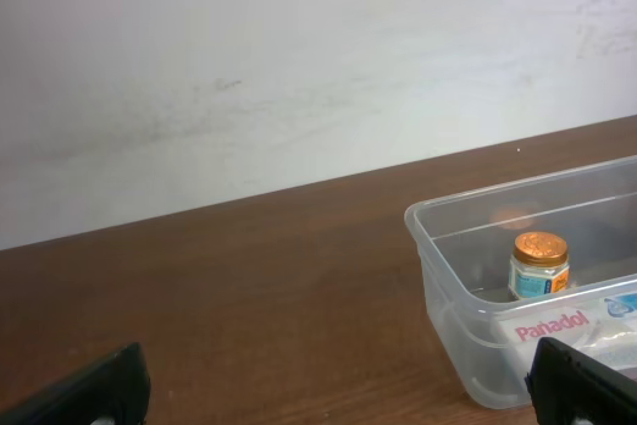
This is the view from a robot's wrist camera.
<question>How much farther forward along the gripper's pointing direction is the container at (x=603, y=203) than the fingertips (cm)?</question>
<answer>about 23.6 cm</answer>
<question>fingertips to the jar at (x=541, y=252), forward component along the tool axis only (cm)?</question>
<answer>about 19.9 cm</answer>
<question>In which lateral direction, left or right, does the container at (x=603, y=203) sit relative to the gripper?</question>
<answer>right</answer>
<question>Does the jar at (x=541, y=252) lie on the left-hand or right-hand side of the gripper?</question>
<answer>right</answer>
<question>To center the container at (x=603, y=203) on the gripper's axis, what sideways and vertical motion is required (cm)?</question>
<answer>right by 22.1 cm, down by 6.2 cm</answer>
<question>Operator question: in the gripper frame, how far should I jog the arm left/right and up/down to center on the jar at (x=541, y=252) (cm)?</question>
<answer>right by 15.7 cm, down by 8.7 cm</answer>
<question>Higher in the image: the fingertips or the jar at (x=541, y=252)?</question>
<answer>the jar at (x=541, y=252)</answer>
